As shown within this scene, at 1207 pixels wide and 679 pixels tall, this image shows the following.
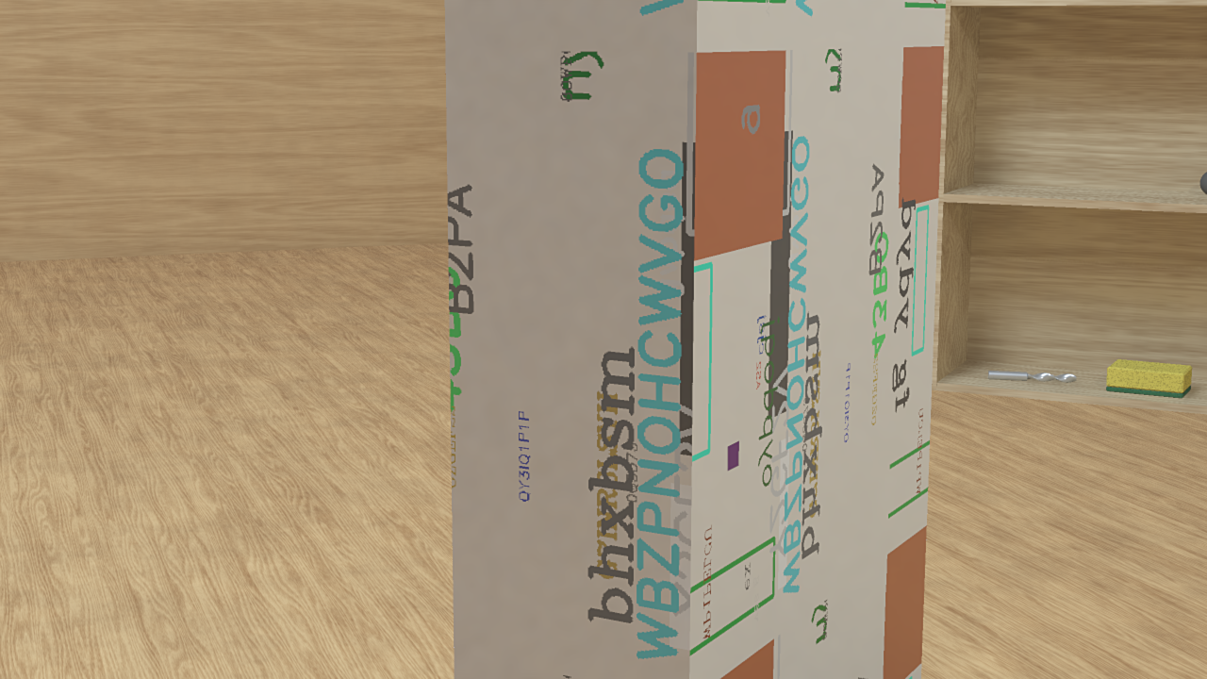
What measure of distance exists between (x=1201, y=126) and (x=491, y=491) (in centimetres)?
209.5

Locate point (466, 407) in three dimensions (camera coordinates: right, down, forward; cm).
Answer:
(-2.0, 1.0, 24.9)

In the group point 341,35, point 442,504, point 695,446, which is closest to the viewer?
point 695,446

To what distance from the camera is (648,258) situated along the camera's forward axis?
230mm

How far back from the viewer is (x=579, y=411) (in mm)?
239

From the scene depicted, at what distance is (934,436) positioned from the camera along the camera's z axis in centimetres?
195.5

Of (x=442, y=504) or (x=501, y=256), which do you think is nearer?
(x=501, y=256)

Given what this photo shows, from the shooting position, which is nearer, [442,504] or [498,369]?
[498,369]

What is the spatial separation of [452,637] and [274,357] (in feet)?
3.839

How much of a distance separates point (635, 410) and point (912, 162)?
8.9 centimetres

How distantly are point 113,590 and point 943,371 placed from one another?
1180mm

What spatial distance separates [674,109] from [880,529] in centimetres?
10.5

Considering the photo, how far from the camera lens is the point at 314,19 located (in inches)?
138.45

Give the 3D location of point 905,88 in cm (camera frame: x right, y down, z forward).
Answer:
(5.1, -4.2, 29.1)

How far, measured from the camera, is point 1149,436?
195.7cm

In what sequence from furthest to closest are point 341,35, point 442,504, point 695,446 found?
point 341,35
point 442,504
point 695,446

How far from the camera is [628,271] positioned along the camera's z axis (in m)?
0.232

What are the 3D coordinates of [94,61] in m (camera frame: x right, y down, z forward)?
(-0.993, -0.542, 3.382)

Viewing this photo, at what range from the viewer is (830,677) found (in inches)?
11.22

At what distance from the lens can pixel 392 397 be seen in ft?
7.065

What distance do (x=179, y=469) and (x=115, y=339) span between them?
2.660ft

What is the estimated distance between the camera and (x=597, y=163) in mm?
232
